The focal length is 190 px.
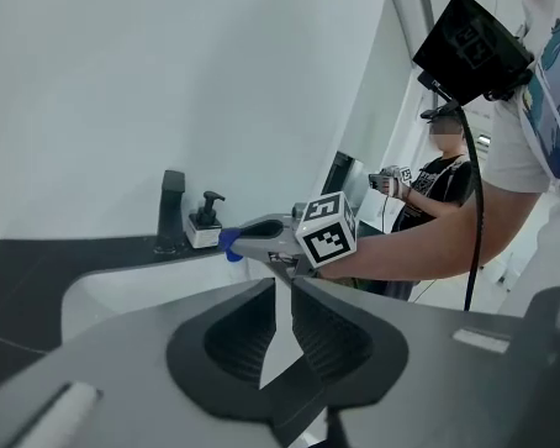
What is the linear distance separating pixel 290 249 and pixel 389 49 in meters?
1.809

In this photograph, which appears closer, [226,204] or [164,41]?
[164,41]

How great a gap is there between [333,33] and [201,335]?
832mm

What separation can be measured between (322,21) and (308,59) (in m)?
0.160

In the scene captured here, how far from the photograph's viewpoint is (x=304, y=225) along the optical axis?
239mm

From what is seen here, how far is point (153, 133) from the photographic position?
12.46 inches

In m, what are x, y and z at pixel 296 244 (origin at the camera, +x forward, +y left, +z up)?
(0.274, -0.024, -0.031)

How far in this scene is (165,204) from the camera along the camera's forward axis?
0.341 meters

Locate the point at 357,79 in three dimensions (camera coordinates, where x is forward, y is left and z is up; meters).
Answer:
(0.647, -0.354, 0.641)

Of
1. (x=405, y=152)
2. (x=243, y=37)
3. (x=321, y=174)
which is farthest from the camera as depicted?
(x=405, y=152)

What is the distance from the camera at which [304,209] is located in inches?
11.18

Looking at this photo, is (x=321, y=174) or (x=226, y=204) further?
(x=321, y=174)

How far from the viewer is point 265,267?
0.509 m

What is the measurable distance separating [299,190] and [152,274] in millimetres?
589

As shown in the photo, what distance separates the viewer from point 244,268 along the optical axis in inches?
20.07

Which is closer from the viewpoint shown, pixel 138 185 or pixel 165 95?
pixel 165 95

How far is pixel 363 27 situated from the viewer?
1.640 feet

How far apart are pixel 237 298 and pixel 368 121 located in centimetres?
156.5

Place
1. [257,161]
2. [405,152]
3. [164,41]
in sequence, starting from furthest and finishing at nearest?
1. [405,152]
2. [257,161]
3. [164,41]

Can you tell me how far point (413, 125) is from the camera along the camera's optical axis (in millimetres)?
1972

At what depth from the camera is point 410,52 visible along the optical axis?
46.30 inches

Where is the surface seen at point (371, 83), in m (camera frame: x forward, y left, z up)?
(1.029, -0.680, 1.003)

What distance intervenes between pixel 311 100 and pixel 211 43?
381mm
